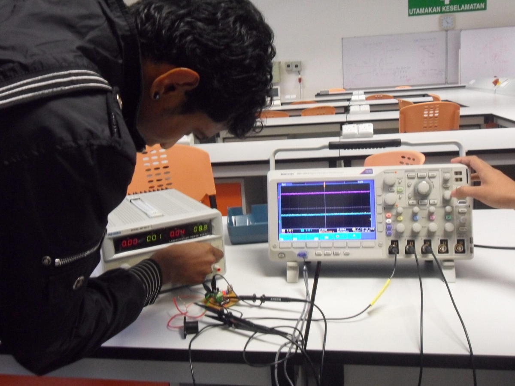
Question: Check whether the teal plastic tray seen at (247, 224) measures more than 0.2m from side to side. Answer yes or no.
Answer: no

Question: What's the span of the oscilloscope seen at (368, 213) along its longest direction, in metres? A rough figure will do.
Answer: I'd say 0.4m.

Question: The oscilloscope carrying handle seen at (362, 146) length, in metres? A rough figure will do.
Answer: close to 0.4m

